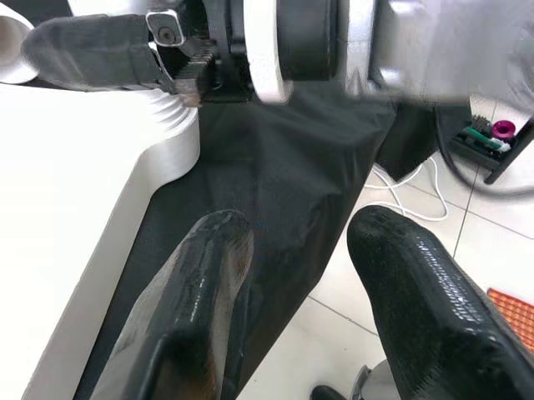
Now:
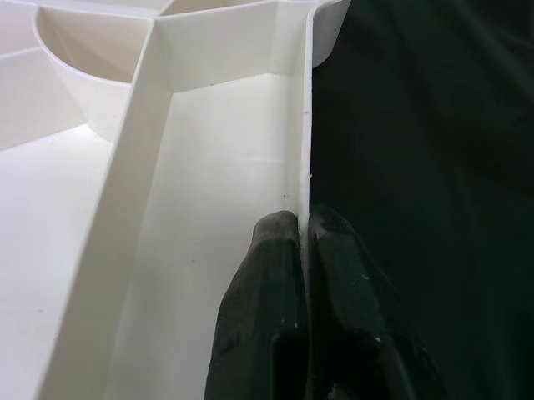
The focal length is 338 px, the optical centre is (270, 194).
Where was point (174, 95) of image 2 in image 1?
out of view
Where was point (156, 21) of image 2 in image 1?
out of view
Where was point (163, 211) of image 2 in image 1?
out of view
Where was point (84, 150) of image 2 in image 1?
out of view
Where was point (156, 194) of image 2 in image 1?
out of view
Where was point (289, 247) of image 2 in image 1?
on the gripper
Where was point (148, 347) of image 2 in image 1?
out of view
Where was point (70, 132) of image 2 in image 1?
out of view
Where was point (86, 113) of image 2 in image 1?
out of view
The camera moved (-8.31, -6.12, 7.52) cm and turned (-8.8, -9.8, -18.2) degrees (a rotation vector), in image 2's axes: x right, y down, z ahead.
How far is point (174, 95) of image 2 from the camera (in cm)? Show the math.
Match in image 1: out of view, so can't triangulate
Estimated depth ≈ 18.1 cm
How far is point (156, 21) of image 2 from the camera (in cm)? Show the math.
Match in image 1: out of view, so can't triangulate
Estimated depth ≈ 15.5 cm
